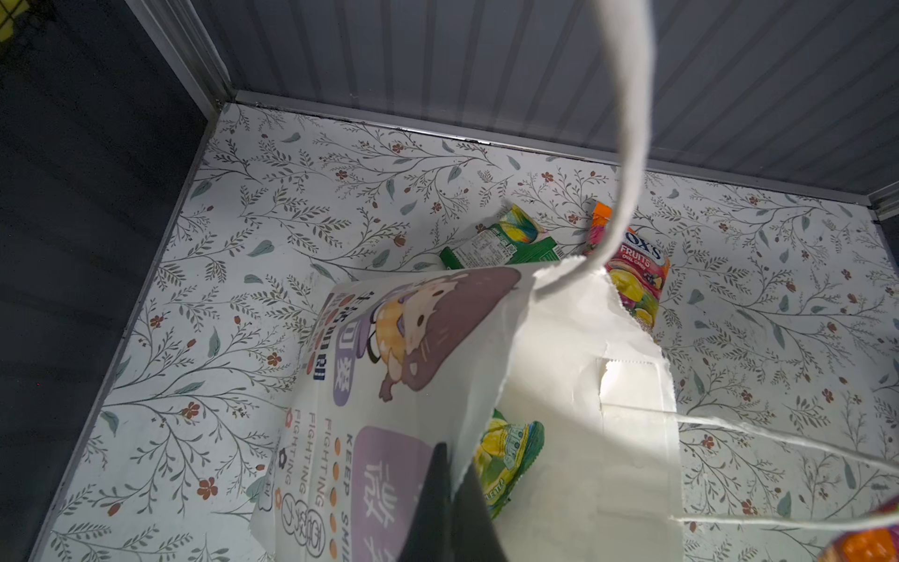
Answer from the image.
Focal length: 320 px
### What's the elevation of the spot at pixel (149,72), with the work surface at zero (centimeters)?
~6.7 cm

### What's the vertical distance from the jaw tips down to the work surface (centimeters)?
~28.7 cm

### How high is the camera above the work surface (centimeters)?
~39.2 cm

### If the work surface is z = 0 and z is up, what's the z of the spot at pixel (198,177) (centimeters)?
~0.0 cm

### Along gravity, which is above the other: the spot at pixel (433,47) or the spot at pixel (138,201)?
the spot at pixel (433,47)

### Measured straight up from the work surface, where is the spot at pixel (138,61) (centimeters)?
~8.2 cm

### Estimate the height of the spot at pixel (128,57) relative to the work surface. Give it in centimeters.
~9.3 cm

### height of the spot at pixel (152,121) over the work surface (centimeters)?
~3.8 cm

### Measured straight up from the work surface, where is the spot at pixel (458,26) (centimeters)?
~12.6 cm

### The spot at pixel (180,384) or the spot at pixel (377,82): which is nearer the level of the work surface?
the spot at pixel (180,384)

